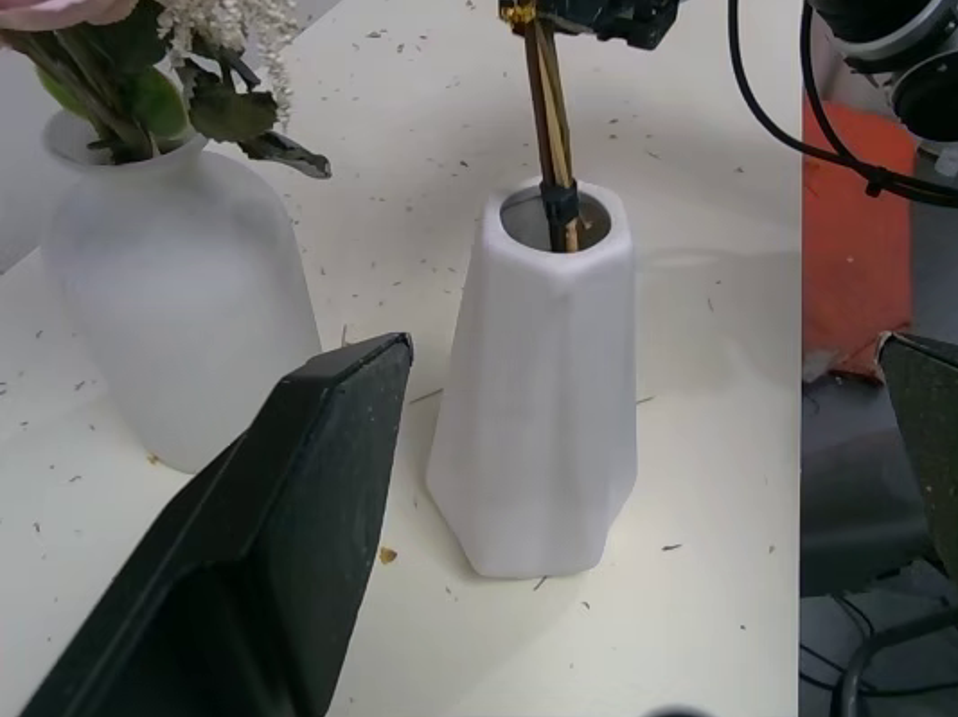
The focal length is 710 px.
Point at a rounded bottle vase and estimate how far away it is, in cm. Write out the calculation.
Position in the image: (171, 292)
Endpoints: (70, 322), (284, 207)
Apparent span = √((284 − 70)² + (322 − 207)²) = 243 px
Actual span ≈ 7.6 cm
Depth = focal length × actual span ÷ apparent span = 710 × 7.6 ÷ 243 = 22.2 cm
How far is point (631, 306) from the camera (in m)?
0.19
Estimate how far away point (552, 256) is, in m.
0.17
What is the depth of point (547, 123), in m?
0.16
